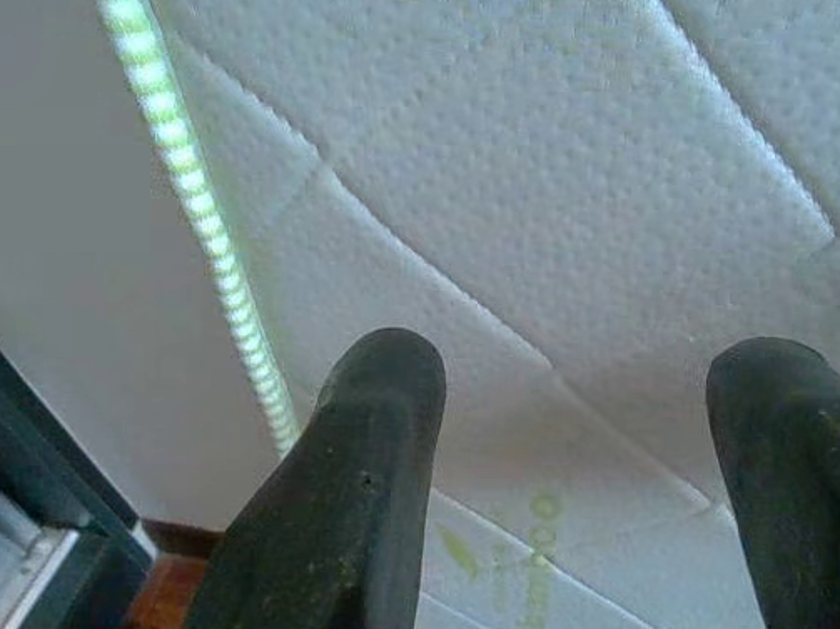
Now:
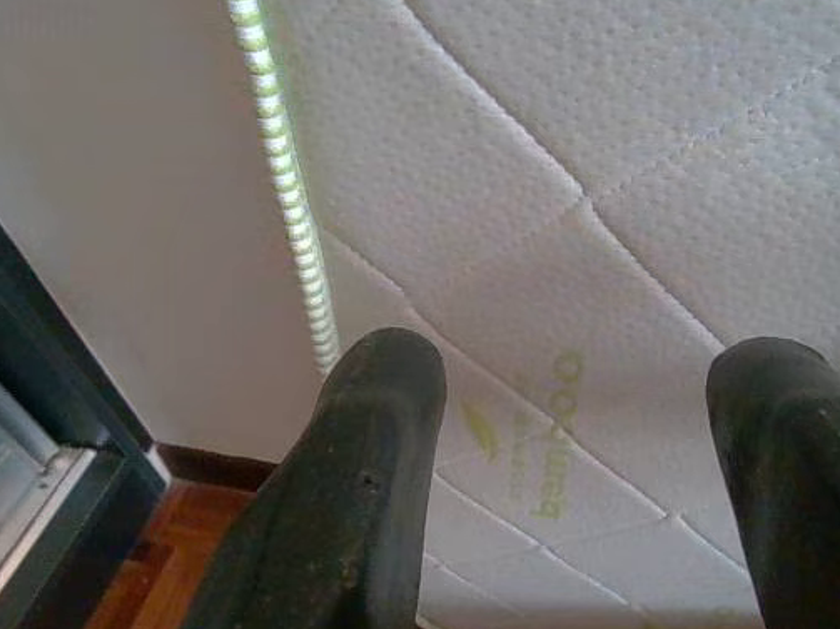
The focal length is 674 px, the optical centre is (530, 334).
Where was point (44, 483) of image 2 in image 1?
[26, 567]
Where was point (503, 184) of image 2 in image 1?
[470, 359]
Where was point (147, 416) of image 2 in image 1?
[131, 494]
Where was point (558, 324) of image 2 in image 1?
[533, 472]
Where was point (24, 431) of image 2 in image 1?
[3, 516]
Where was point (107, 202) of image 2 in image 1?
[86, 306]
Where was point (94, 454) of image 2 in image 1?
[77, 535]
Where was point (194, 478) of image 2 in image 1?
[181, 551]
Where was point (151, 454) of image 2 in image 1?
[136, 531]
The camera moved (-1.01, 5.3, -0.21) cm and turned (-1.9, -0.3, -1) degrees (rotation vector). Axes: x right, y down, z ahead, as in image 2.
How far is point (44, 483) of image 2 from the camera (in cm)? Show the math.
Match in image 1: (26, 567)
Lens distortion: small
With the camera's turn undone = (26, 567) rotated by (1.9, 0.3, 1) degrees = (33, 533)
Disparity in y = 533 - 483 = 50 px
Pixels from centre = 533 - 334 = 199 px
Depth = (focal length × move down - pixels from centre × move ahead) / disparity = (674 × 5.3 - 199 × (-0.21)) / 50 = (3572.2 - (-41.79)) / 50 = 3613.99 / 50 = 72.3 cm
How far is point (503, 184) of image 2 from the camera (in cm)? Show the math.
Match in image 1: (470, 359)
Lens distortion: small
With the camera's turn undone = (470, 359) rotated by (1.9, 0.3, 1) degrees = (473, 336)
Disparity in y = 336 - 184 = 152 px
Pixels from centre = 336 - 334 = 2 px
Depth = (focal length × move down - pixels from centre × move ahead) / disparity = (674 × 5.3 - 2 × (-0.21)) / 152 = (3572.2 - (-0.42)) / 152 = 3572.62 / 152 = 23.5 cm
